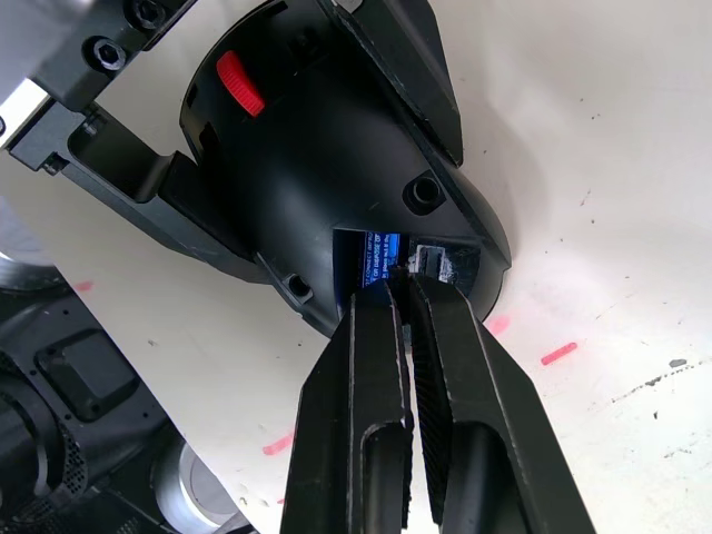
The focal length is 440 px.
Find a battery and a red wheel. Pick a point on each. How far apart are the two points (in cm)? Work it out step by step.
Battery: pixel (366, 257), depth ~ 11.1 cm
Red wheel: pixel (239, 83), depth ~ 10.7 cm
Difference across the image ~ 5.3 cm
Depth difference = 11.1 - 10.7 = 0.4 cm
Distance = sqrt(difference across the image**2 + depth difference**2) = sqrt(5.3**2 + 0.4**2) = 5.3 cm
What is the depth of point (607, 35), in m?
0.11
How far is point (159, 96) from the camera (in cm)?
13.9
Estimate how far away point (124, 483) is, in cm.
30.5
